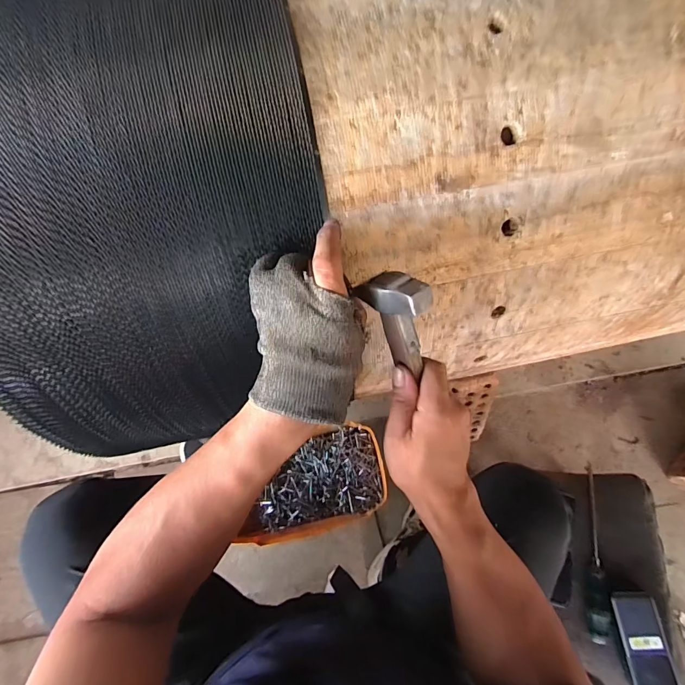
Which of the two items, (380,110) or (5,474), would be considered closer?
(380,110)

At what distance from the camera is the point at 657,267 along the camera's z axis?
0.444m

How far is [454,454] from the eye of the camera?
345mm

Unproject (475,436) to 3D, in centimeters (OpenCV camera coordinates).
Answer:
(29.6, 21.0, 88.2)

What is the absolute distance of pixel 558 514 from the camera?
48.3 centimetres

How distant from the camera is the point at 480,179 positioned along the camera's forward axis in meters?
0.363

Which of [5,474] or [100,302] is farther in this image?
[5,474]

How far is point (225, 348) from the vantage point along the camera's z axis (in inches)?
15.56

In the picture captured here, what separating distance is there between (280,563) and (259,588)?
0.065m

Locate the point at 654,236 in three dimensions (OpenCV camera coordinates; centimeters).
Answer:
(33.0, -11.2, 41.7)

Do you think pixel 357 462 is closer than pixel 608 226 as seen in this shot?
No

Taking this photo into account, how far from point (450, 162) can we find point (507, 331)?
0.215 m

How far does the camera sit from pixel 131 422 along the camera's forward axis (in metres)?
0.459

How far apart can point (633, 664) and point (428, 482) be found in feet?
1.647

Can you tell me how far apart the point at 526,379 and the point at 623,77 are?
72.4 centimetres

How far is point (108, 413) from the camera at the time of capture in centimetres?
43.5

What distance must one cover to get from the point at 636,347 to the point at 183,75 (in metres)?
1.105

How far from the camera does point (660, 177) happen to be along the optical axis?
38.7 cm

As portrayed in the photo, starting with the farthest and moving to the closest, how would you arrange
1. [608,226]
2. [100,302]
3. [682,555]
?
[682,555], [608,226], [100,302]

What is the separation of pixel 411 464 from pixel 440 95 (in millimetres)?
320

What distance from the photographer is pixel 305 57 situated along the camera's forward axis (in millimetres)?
331

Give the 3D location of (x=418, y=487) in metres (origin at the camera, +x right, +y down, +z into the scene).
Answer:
(0.066, 0.126, 0.343)

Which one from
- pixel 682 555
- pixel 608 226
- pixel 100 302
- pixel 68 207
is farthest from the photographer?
pixel 682 555
